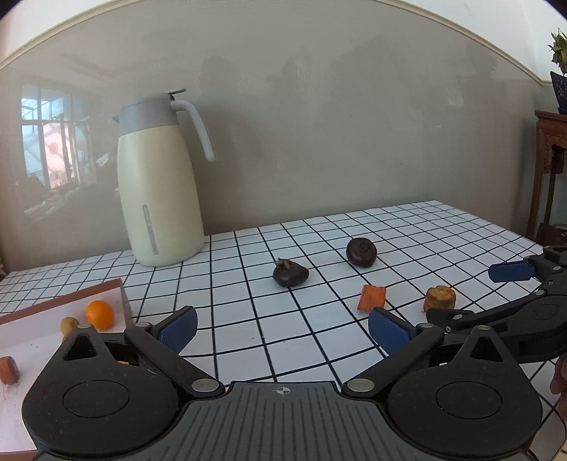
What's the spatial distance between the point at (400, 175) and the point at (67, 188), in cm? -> Estimated: 78.2cm.
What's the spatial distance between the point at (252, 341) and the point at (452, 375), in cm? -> Estimated: 20.8cm.
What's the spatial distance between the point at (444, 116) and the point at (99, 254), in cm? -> Estimated: 94.0cm.
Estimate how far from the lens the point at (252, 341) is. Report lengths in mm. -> I'd say 242mm.
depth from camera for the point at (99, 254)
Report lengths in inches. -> Roughly 19.4in.
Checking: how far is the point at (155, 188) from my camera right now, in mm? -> 355mm, roughly.
